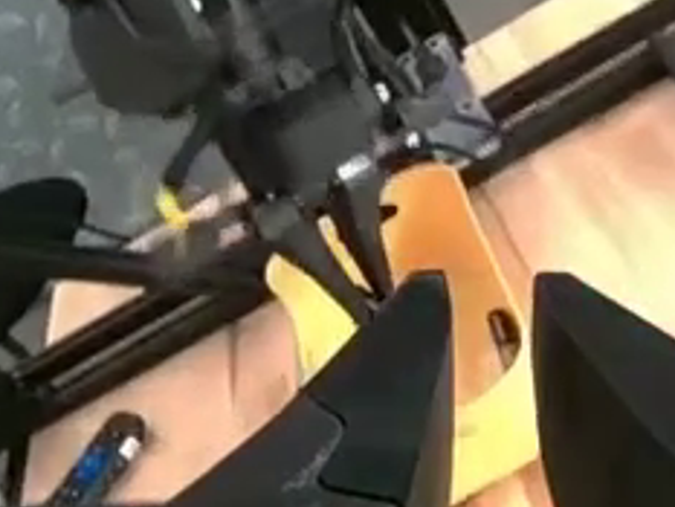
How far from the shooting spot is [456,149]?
2.274 ft

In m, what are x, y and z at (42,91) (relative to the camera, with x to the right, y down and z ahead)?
(-0.708, -0.396, 2.304)

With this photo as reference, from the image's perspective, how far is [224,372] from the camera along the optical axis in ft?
2.34

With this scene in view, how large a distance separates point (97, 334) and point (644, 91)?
1.567 feet

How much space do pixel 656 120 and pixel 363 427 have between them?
62.5cm

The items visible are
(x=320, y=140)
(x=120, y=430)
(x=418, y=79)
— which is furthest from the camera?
(x=418, y=79)

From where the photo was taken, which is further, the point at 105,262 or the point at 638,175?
the point at 105,262

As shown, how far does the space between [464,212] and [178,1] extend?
257mm

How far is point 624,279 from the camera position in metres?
0.57

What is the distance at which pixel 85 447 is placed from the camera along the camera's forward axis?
73.6 centimetres

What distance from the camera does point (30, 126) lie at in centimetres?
235.4

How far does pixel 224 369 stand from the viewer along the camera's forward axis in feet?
2.35

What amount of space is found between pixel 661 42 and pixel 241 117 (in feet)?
1.14

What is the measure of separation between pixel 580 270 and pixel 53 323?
0.48 m

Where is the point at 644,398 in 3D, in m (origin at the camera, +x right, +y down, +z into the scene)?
(0.024, 0.011, 0.073)

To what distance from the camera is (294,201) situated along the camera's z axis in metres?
0.47

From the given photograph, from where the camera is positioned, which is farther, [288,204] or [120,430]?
[120,430]

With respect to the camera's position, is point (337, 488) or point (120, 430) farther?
point (120, 430)

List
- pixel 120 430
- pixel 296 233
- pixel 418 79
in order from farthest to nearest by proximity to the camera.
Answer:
1. pixel 418 79
2. pixel 120 430
3. pixel 296 233

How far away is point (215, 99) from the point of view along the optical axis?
0.43 meters

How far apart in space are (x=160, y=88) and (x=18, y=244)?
0.31 metres

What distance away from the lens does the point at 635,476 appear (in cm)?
7.2

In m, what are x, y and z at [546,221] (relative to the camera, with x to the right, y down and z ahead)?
(0.143, -0.023, 0.637)
